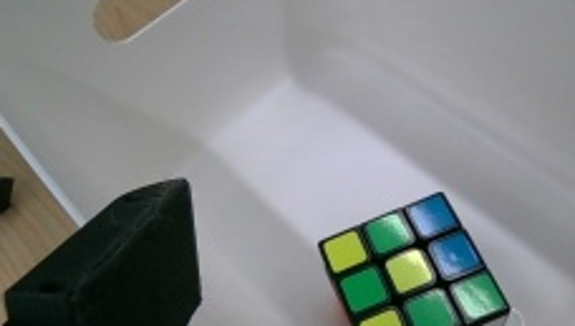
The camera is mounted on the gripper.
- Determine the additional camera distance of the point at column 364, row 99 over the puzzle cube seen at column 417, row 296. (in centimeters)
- Approximately 13.1 centimetres.
